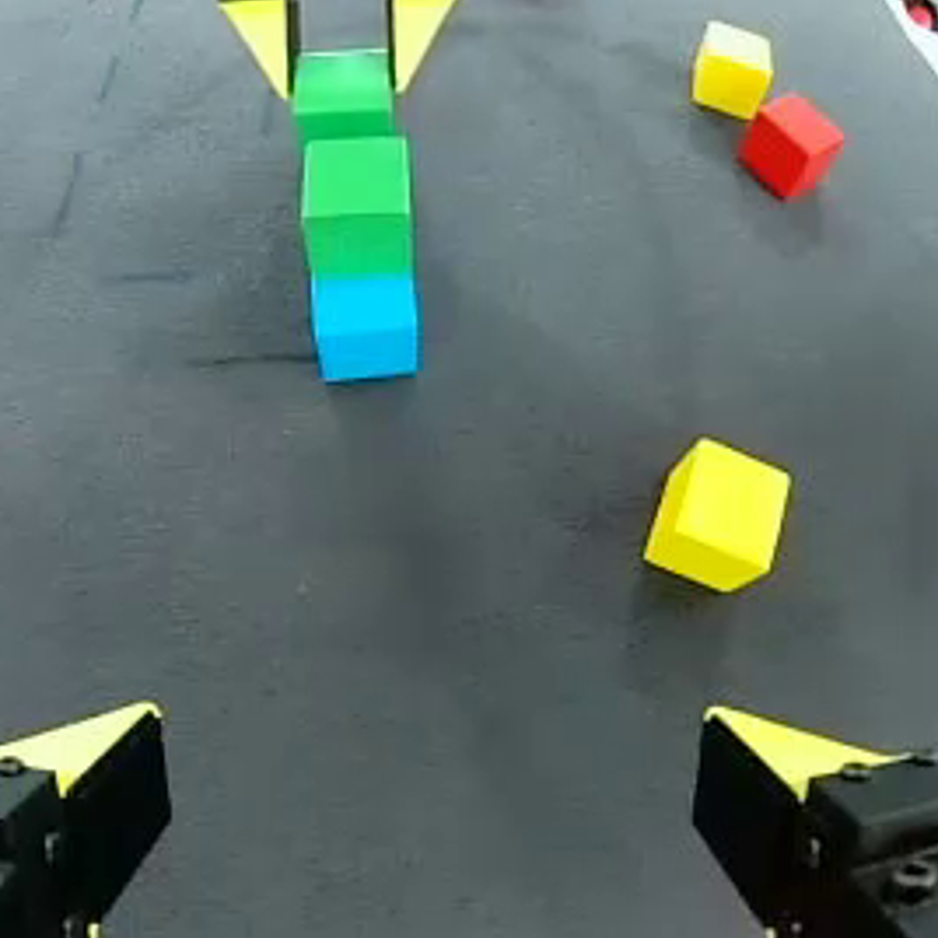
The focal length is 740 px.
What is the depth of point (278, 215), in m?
0.26
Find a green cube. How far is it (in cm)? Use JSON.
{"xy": [362, 173], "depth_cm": 19.7}
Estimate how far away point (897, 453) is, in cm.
23.0
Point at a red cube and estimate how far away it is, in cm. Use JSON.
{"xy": [796, 145], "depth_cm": 25.1}
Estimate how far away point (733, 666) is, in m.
0.20
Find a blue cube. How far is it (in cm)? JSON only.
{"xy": [362, 313], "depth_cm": 21.2}
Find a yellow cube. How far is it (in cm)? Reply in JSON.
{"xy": [733, 68], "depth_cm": 27.2}
